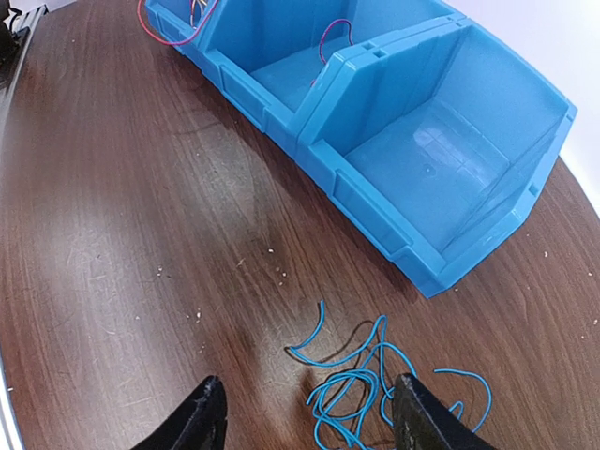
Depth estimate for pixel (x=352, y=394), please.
The depth is 208 millimetres.

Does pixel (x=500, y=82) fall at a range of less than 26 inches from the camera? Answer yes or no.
Yes.

